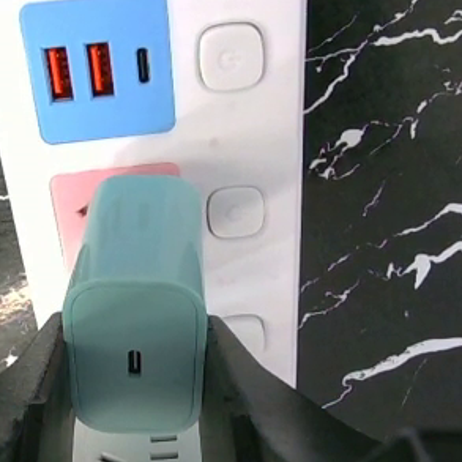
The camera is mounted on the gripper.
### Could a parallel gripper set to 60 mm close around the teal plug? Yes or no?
yes

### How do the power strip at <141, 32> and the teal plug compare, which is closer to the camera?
the teal plug

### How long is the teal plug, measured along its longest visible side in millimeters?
58 mm

